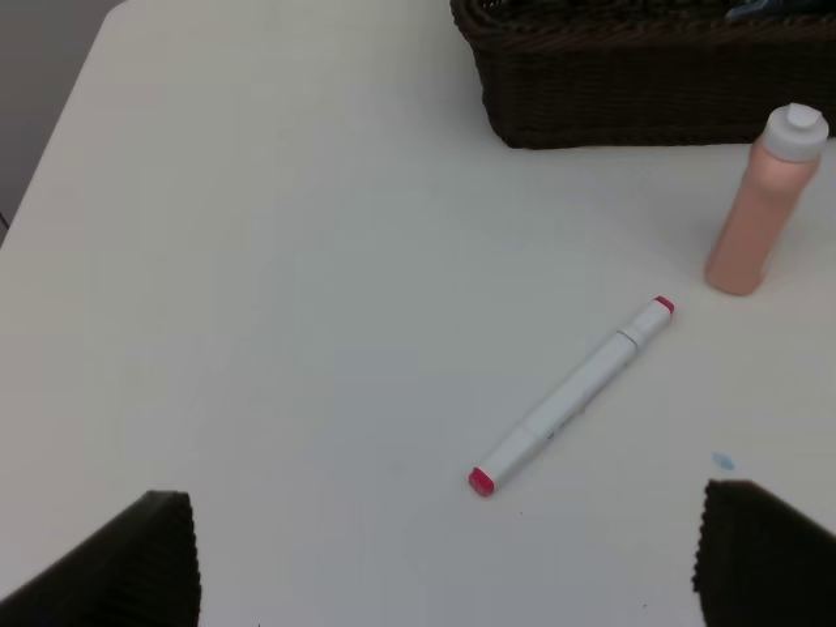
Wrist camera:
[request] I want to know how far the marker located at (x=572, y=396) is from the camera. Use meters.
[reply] about 0.383 meters
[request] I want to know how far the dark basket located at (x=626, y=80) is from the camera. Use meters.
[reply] about 0.449 meters
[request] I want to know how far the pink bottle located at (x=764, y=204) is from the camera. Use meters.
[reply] about 0.374 meters
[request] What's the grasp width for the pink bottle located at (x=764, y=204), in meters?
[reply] about 0.027 meters
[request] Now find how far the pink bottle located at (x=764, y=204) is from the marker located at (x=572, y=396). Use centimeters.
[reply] about 12.7 centimeters
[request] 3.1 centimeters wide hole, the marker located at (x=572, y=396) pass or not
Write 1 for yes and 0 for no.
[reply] 1
